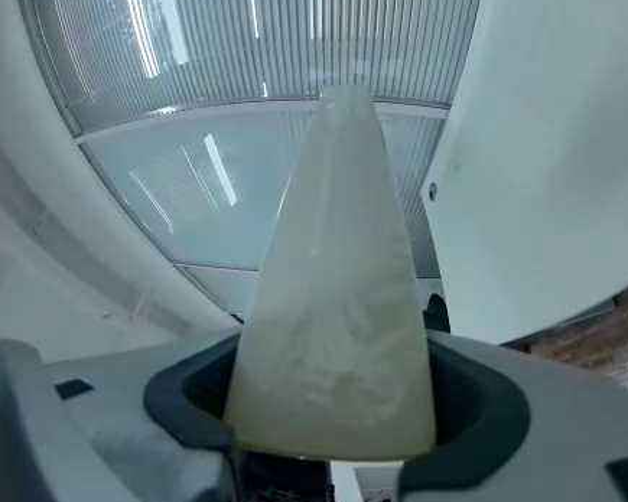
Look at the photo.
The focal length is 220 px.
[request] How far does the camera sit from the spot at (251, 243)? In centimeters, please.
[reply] about 120.3 centimeters
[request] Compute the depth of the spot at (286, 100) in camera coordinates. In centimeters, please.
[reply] about 54.0 centimeters
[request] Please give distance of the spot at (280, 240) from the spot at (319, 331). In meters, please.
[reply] about 0.046 meters
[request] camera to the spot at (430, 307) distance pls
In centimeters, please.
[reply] about 116.8 centimeters
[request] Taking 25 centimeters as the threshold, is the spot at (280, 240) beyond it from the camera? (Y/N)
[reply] N
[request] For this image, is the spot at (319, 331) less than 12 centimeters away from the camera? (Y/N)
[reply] Y
